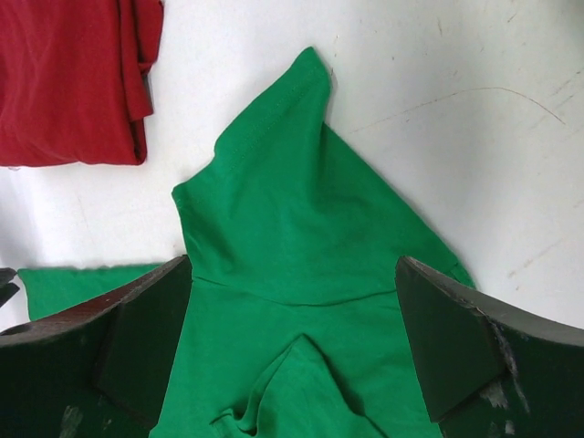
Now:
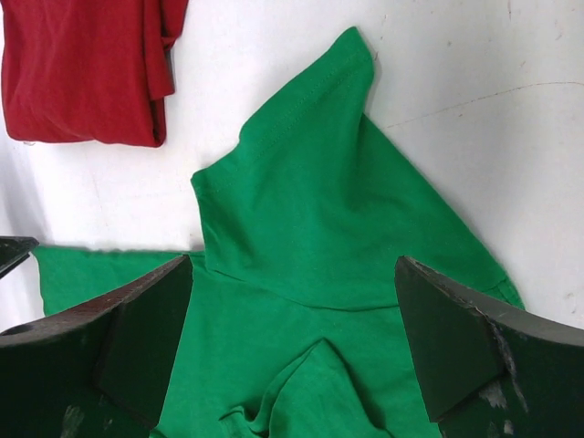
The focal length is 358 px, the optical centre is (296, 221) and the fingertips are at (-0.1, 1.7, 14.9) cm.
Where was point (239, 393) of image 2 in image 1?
[228, 396]
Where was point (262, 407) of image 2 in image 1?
[249, 405]
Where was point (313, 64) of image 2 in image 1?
[276, 82]
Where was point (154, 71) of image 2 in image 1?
[133, 95]
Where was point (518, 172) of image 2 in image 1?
[460, 167]
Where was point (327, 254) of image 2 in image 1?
[300, 254]
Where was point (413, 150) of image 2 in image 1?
[369, 153]
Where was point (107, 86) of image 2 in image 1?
[89, 110]
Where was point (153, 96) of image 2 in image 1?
[133, 117]
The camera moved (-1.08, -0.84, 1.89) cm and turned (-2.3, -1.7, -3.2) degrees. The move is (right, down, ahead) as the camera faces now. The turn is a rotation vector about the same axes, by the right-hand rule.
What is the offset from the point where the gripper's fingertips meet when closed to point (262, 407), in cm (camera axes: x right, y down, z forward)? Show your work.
In image 1: (249, 405)
Lens distortion: small
Without the rotation = (249, 405) rotated by (2.3, 1.7, 3.2) degrees = (251, 384)
Disparity in y = 384 - 407 = -23 px
Pixels from centre = 384 - 221 = 163 px
Depth = (focal length * move down - pixels from centre * move ahead) / disparity = (358 * (-0.84) - 163 * 1.89) / (-23) = (-300.72 - 308.07) / (-23) = -608.79 / (-23) = 26.5 cm
Right of the camera = (x - centre x) * depth / focal length = (262 - 296) * 26.5 / 358 = -2.5 cm
Down from the camera = (y - centre y) * depth / focal length = (407 - 221) * 26.5 / 358 = 13.8 cm
From the fingertips = (right, down, depth) - fingertips = (-2.5, 13.8, 26.5) - (-0.1, 1.7, 14.9) = (-2.4, 12.1, 11.6) cm
Between the fingers? no
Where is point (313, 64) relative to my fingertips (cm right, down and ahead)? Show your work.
In image 1: (276, 82)
Lens distortion: small
Without the rotation = (276, 82) rotated by (2.3, 1.7, 3.2) degrees = (295, 65)
Disparity in x = 295 - 313 = -18 px
Pixels from centre = 295 - 296 = -1 px
Depth = (focal length * move right - pixels from centre * move ahead) / disparity = (358 * (-1.08) - (-1) * 1.89) / (-18) = (-386.64 - (-1.89)) / (-18) = -384.75 / (-18) = 21.4 cm
Right of the camera = (x - centre x) * depth / focal length = (313 - 296) * 21.4 / 358 = 1.0 cm
Down from the camera = (y - centre y) * depth / focal length = (64 - 221) * 21.4 / 358 = -9.4 cm
From the fingertips = (right, down, depth) - fingertips = (1.0, -9.4, 21.4) - (-0.1, 1.7, 14.9) = (1.1, -11.1, 6.5) cm
Between the fingers? no
